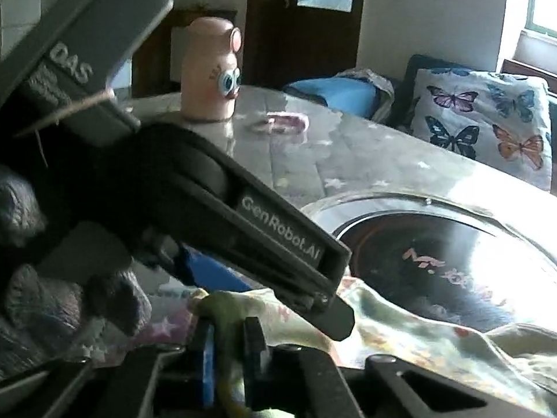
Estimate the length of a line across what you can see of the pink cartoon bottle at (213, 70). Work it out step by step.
True size ≈ 9.0 cm
Endpoints: (181, 67), (240, 73)
Size in the image = √((240 - 181)² + (73 - 67)²) = 59 px
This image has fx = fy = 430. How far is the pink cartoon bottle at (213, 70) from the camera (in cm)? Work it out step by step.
Distance from the camera = focal length × true size / size in the image = 430 × 9.0 / 59 = 65.6 cm
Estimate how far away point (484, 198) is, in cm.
47.7
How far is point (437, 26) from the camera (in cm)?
180.3
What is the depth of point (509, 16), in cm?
158.9
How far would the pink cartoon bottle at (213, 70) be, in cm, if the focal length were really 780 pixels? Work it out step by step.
Distance from the camera = focal length × true size / size in the image = 780 × 9.0 / 59 = 119.0 cm
